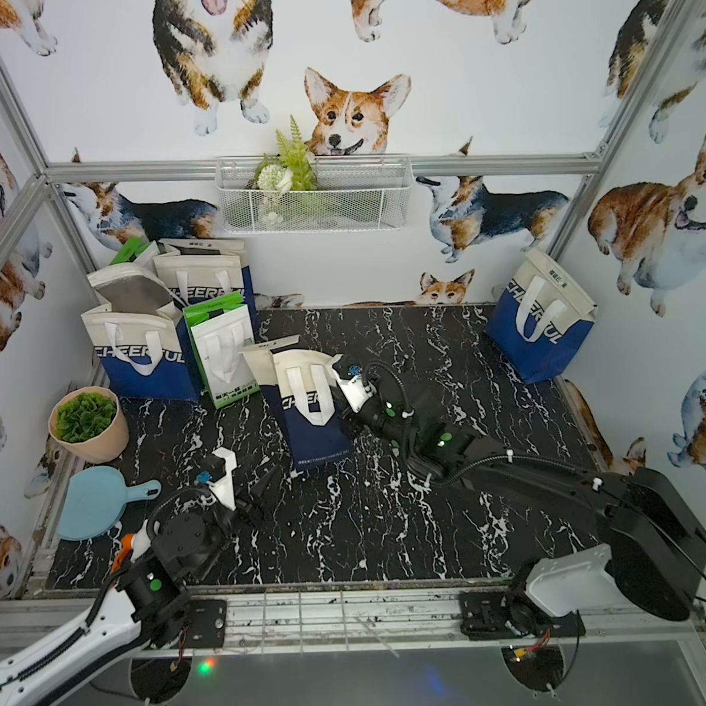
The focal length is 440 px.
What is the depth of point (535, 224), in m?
1.09
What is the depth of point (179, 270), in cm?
99.2
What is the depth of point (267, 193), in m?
0.87
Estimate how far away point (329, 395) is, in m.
0.78
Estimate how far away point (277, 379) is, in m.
0.79
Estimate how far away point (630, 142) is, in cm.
88.9
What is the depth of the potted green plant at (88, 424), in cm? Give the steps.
Edge pixels: (88, 385), (88, 462)
Actual size ≈ 15.9 cm
Size in the image = 462 - 385 = 77 px
Distance from the camera = focal length · actual size / size in the image = 440 · 15.9 / 77 = 90.9 cm
